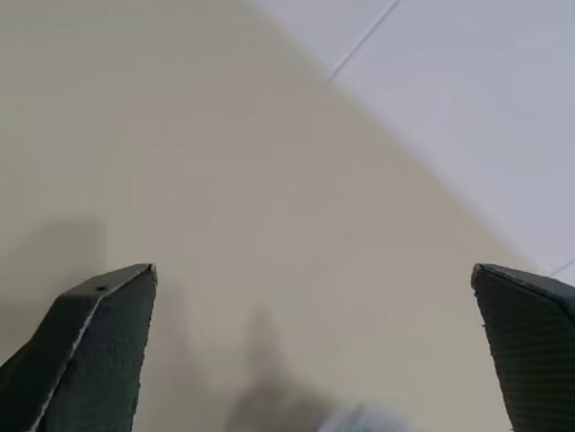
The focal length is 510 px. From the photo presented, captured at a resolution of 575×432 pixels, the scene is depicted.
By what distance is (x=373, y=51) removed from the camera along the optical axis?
0.61 meters

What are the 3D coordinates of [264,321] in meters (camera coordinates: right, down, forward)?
(-0.013, 0.057, 0.271)

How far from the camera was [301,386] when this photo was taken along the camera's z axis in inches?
10.11

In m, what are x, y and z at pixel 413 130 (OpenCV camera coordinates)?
(0.158, -0.108, 0.645)

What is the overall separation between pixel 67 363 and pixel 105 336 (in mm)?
12

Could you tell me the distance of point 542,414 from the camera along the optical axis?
0.08 m

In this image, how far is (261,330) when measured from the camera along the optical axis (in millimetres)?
265

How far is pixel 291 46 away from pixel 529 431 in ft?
1.97

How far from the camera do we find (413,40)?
592 mm

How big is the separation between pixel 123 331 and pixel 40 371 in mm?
22

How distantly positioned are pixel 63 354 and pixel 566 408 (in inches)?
2.76

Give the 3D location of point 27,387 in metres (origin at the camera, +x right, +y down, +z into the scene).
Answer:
(-0.032, 0.021, 0.059)

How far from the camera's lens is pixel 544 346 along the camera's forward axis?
7.7 cm

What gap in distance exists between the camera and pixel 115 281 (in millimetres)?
87

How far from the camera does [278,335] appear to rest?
0.27 m

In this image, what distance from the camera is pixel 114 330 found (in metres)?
0.08

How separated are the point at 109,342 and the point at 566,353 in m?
0.07
